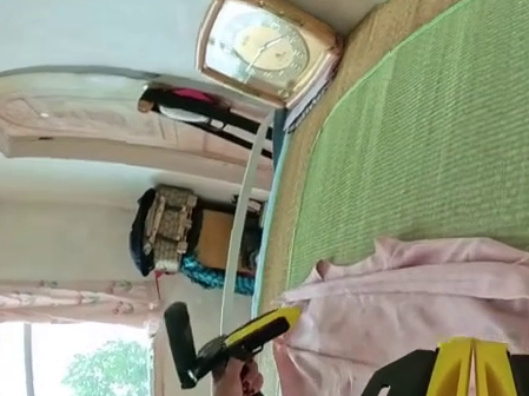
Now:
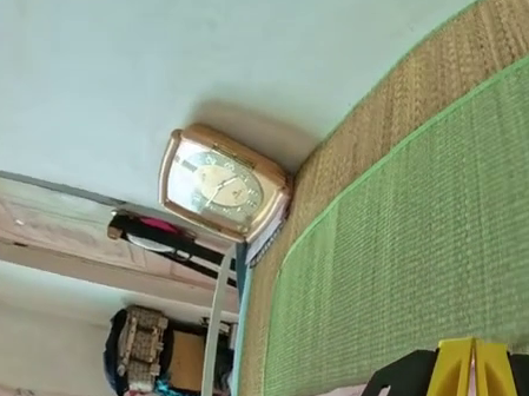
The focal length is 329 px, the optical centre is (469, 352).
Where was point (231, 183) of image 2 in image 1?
[275, 44]
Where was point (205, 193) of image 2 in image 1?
[246, 57]
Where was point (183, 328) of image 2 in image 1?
[212, 206]
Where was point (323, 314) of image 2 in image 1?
[367, 162]
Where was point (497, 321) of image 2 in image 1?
out of view
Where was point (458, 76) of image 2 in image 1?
out of view
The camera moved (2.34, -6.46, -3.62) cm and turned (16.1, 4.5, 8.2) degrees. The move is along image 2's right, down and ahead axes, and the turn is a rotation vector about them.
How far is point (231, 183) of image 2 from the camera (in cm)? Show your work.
In image 1: (275, 44)
Lens distortion: too large to triangulate
Depth by eye ≈ 71.1 cm
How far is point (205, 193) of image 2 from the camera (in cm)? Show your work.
In image 1: (246, 57)
Lens distortion: too large to triangulate
Depth by eye ≈ 72.2 cm
